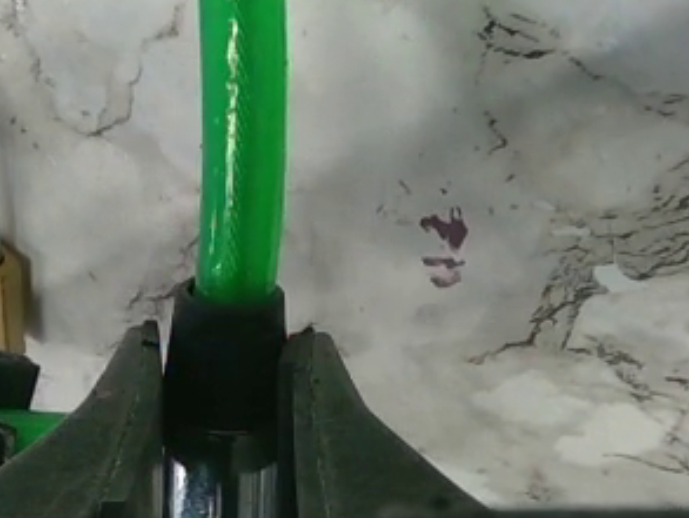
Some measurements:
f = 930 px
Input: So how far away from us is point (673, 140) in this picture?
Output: 15.5 cm
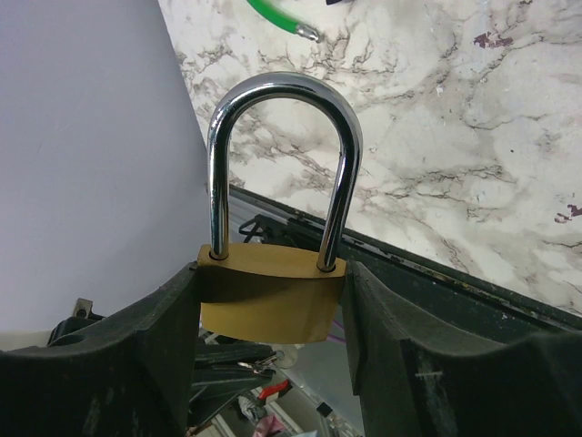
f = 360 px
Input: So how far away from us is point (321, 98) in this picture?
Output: 10.2 cm
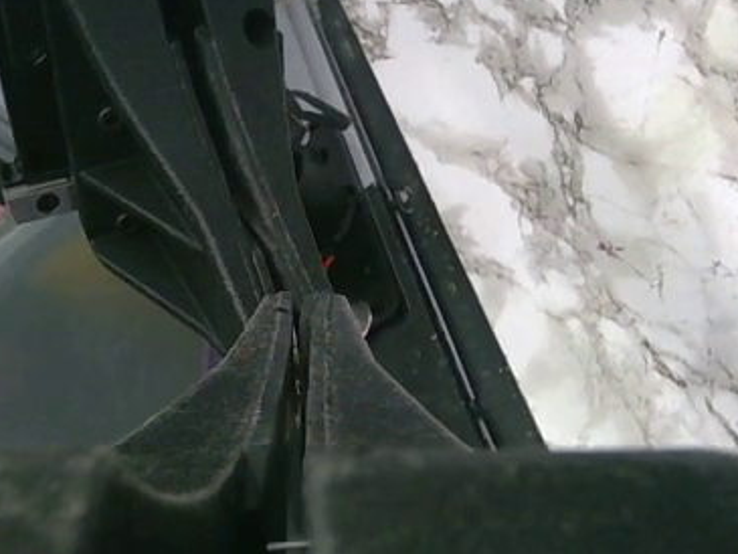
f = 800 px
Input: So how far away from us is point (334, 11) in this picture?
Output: 66.8 cm
